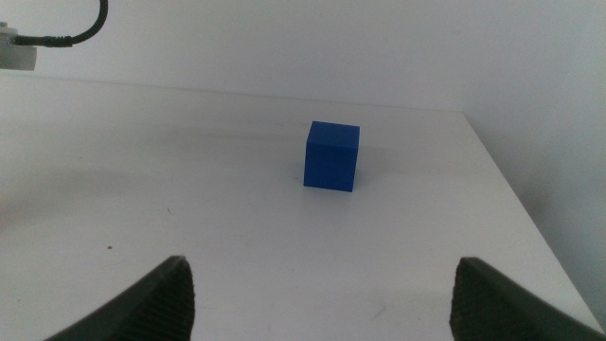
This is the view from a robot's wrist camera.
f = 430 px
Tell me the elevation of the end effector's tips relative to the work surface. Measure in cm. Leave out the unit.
15
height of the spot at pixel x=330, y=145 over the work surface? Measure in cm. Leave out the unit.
5
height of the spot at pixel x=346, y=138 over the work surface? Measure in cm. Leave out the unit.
5
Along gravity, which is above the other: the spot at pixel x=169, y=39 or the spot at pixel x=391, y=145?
spot at pixel x=169, y=39
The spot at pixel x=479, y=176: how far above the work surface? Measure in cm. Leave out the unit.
0
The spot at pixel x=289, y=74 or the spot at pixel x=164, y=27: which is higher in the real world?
spot at pixel x=164, y=27
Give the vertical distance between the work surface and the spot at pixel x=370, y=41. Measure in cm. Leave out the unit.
9
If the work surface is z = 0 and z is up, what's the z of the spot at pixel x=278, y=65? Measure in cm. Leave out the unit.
5
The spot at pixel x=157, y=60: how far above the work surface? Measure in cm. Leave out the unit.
4
